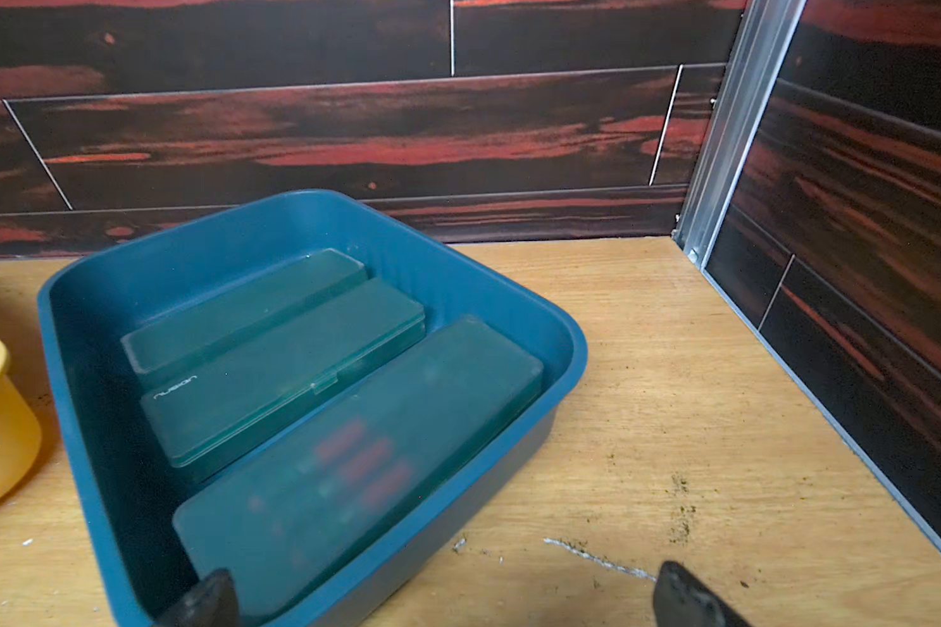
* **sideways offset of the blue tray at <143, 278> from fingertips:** left by 25.9 centimetres
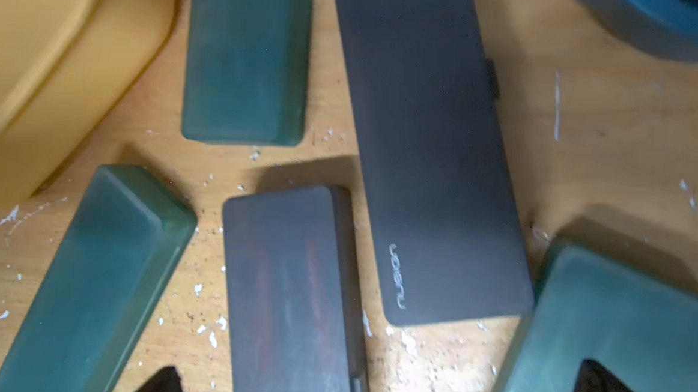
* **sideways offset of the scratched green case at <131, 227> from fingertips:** left by 15.0 centimetres
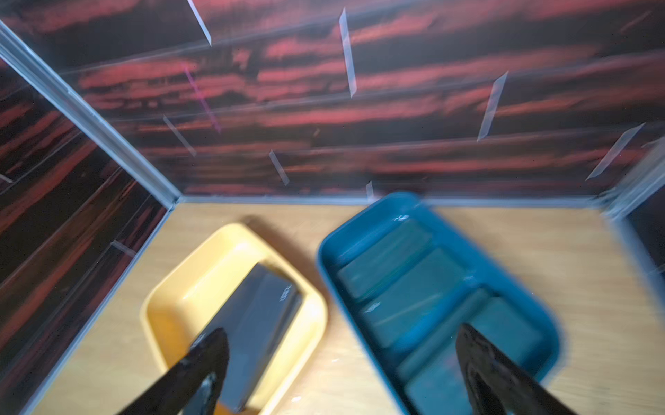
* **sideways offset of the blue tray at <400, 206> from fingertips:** right by 13.4 centimetres
